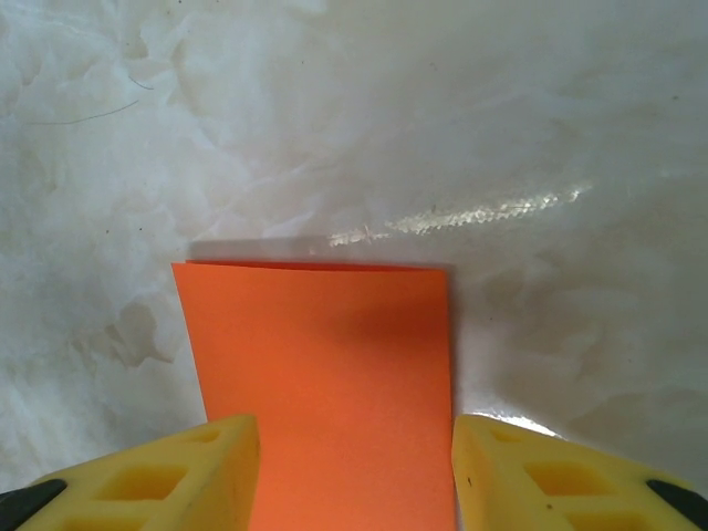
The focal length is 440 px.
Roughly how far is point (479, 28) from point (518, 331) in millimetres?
65

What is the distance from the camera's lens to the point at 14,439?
0.931 feet

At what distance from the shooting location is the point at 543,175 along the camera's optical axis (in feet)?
0.289

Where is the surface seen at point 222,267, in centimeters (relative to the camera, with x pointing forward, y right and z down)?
(13.9, -4.2, -0.1)

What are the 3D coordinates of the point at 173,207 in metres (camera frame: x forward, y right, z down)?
(0.149, -0.062, -0.022)

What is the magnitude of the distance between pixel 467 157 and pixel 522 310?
0.036 m

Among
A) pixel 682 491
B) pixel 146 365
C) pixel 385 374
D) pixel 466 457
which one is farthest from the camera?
pixel 146 365

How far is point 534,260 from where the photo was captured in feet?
0.303

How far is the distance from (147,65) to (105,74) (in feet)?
0.080

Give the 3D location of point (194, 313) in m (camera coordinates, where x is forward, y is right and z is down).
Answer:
(0.152, -0.056, 0.015)

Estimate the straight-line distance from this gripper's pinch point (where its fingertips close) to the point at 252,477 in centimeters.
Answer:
2.3

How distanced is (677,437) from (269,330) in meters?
0.104

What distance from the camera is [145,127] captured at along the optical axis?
0.147 meters

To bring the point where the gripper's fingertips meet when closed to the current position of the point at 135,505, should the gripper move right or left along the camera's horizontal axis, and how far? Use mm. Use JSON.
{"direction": "left", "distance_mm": 30}

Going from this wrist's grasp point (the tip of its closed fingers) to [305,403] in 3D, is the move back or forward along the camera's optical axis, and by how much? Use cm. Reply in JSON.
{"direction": "forward", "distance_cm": 4.0}

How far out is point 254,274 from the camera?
5.21 inches

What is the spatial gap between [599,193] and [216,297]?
0.113 m

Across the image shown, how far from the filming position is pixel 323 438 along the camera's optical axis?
0.133 meters

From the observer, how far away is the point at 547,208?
0.292ft

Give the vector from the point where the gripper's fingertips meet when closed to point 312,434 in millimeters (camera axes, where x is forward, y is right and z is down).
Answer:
(41, -14, 16)

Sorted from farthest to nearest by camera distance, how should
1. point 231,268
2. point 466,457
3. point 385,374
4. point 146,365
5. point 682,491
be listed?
1. point 146,365
2. point 231,268
3. point 385,374
4. point 466,457
5. point 682,491

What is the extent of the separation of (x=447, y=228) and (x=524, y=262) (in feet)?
0.061

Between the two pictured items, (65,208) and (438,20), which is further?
(65,208)

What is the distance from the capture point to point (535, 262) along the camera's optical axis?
9.2cm

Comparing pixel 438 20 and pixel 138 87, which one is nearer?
pixel 438 20

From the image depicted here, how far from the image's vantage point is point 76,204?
0.592ft

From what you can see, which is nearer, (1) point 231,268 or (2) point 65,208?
(1) point 231,268
